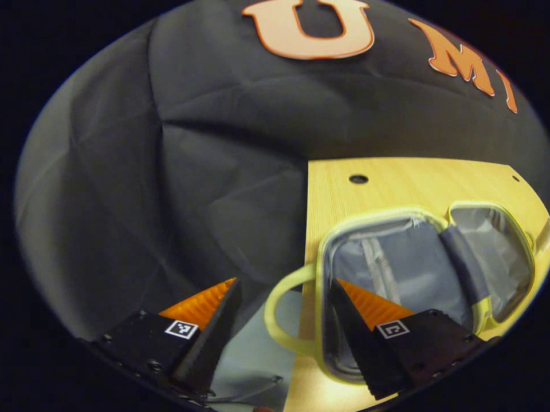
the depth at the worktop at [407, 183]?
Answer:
33.1 cm
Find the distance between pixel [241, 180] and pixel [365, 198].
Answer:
37.6 cm
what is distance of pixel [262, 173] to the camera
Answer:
57.3 cm
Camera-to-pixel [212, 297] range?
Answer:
11.3 cm
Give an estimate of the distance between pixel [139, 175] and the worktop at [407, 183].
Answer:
66.8 cm
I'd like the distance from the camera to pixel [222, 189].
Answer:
54.8 cm
